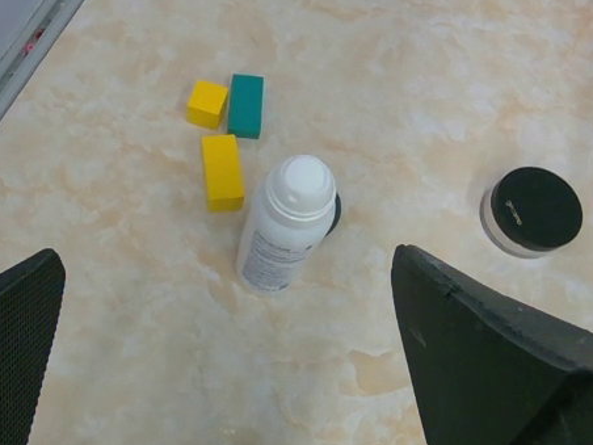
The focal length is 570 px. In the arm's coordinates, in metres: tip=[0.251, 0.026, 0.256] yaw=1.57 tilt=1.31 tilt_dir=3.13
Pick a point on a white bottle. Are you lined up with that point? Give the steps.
White bottle: at (289, 219)
Spot straight below the gripper: (203, 376)
Gap right in the image ≈ 0.036 m
Gap up in the image ≈ 0.055 m
Image right, in the arm's axes = (cos(yaw), sin(yaw)) = (cos(1.57), sin(1.57)) = (0.001, 1.000)
Image up, in the arm's axes = (-sin(yaw), cos(yaw)) = (-1.000, 0.001)
Move = gap right × image right + gap up × image up = 0.036 × (0.001, 1.000) + 0.055 × (-1.000, 0.001) = (-0.055, 0.036) m
Target = tip + move = (0.251, 0.026) + (-0.055, 0.036) = (0.196, 0.062) m
Length of the move = √((-0.055)² + 0.036²) = 0.066 m
Lined up (within 0.02 m)? 0.066 ≥ 0.02, so no
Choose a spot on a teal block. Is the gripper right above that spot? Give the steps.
Teal block: at (247, 87)
Spot straight below the gripper: (203, 376)
Gap right in the image ≈ 0.028 m
Gap up in the image ≈ 0.214 m
Image right, in the arm's axes = (cos(yaw), sin(yaw)) = (cos(1.57), sin(1.57)) = (0.001, 1.000)
Image up, in the arm's axes = (-sin(yaw), cos(yaw)) = (-1.000, 0.001)
Move = gap right × image right + gap up × image up = 0.028 × (0.001, 1.000) + 0.214 × (-1.000, 0.001) = (-0.214, 0.028) m
Target = tip + move = (0.251, 0.026) + (-0.214, 0.028) = (0.037, 0.054) m
Length of the move = √((-0.214)² + 0.028²) = 0.216 m
Lined up (within 0.02 m)? 0.216 ≥ 0.02, so no
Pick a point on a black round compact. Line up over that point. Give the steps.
Black round compact: at (531, 215)
Spot straight below the gripper: (203, 376)
Gap right in the image ≈ 0.228 m
Gap up in the image ≈ 0.107 m
Image right, in the arm's axes = (cos(yaw), sin(yaw)) = (cos(1.57), sin(1.57)) = (0.001, 1.000)
Image up, in the arm's axes = (-sin(yaw), cos(yaw)) = (-1.000, 0.001)
Move = gap right × image right + gap up × image up = 0.228 × (0.001, 1.000) + 0.107 × (-1.000, 0.001) = (-0.107, 0.228) m
Target = tip + move = (0.251, 0.026) + (-0.107, 0.228) = (0.144, 0.254) m
Length of the move = √((-0.107)² + 0.228²) = 0.252 m
Lined up to begin with (within 0.02 m)? 0.252 ≥ 0.02, so no
